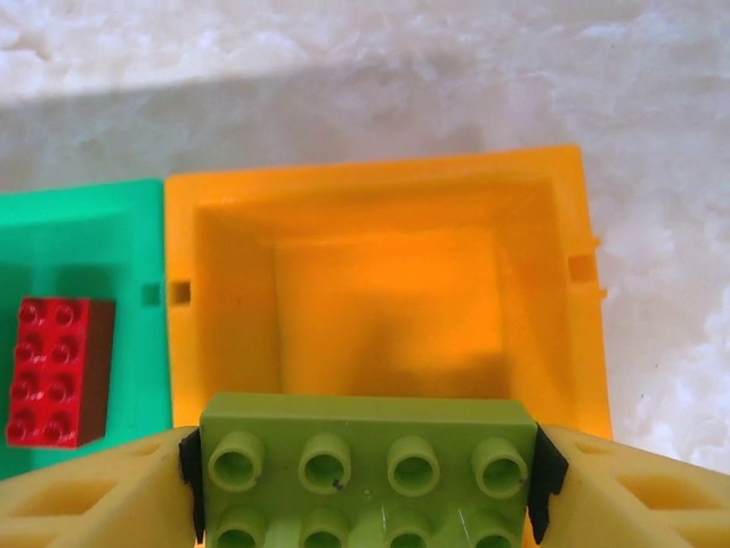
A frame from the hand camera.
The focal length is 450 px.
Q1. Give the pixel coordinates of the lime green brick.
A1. x=365, y=438

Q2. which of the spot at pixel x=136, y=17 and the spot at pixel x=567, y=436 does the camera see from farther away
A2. the spot at pixel x=136, y=17

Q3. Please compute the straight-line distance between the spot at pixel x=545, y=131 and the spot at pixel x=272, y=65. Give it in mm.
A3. 132 mm

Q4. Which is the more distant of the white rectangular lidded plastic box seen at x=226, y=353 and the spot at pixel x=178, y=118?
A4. This image doesn't seem to have a white rectangular lidded plastic box in it.

